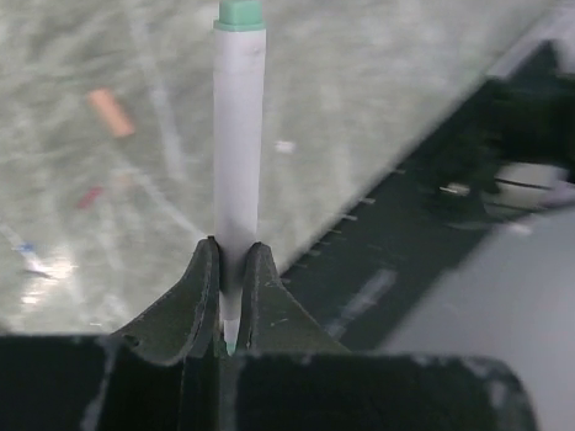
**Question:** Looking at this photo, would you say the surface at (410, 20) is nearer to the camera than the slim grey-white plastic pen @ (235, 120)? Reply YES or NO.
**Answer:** NO.

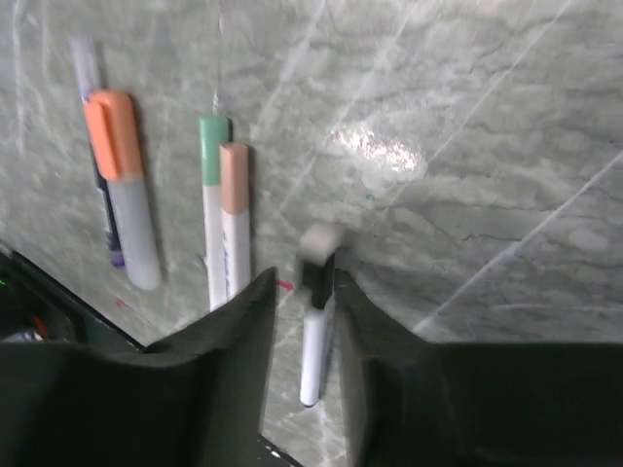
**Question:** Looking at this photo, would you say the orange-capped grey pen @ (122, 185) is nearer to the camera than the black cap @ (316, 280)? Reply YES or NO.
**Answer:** NO.

